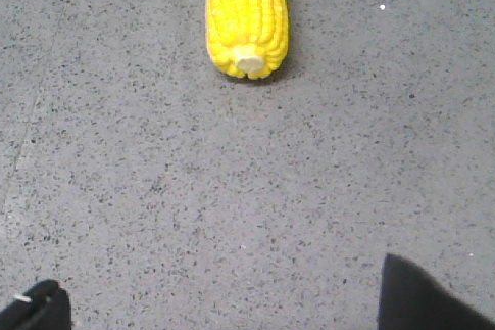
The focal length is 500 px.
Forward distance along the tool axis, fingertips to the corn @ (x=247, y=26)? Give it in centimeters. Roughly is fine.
21

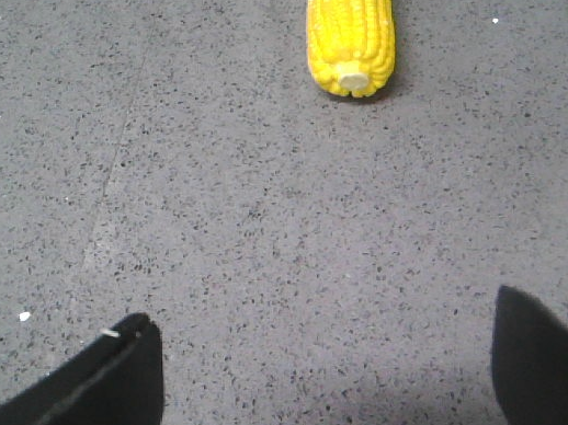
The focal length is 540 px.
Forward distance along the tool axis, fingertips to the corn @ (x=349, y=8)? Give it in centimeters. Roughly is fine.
22

